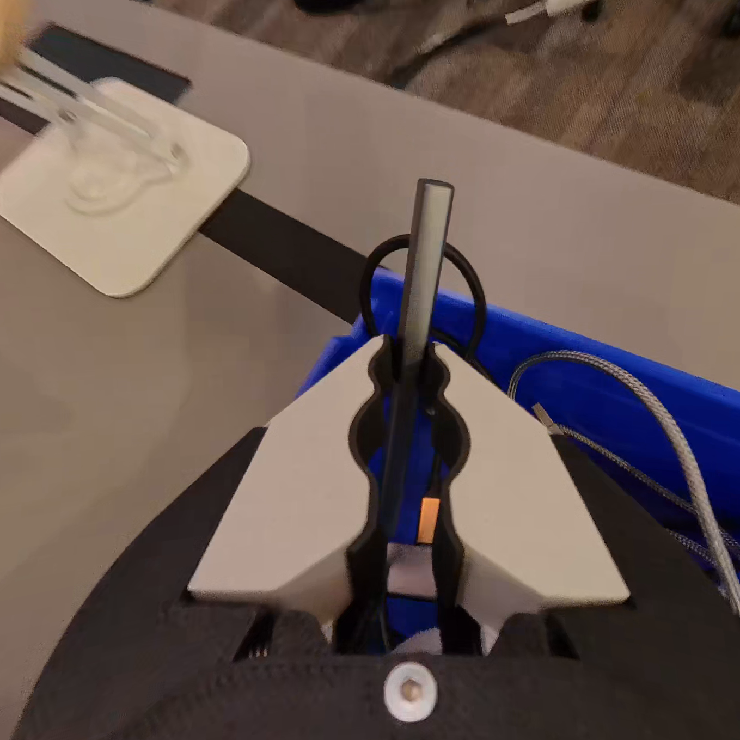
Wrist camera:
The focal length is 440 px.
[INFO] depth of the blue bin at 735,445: 14.9 centimeters
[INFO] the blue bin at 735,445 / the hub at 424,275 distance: 13.5 centimeters
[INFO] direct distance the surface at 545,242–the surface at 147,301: 29.7 centimeters
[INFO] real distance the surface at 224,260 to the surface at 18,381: 18.4 centimeters
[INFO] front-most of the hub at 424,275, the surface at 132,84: the hub at 424,275
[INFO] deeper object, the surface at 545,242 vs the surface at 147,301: the surface at 147,301
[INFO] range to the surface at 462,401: 10.2 centimeters
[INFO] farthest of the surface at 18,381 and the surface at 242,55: the surface at 242,55
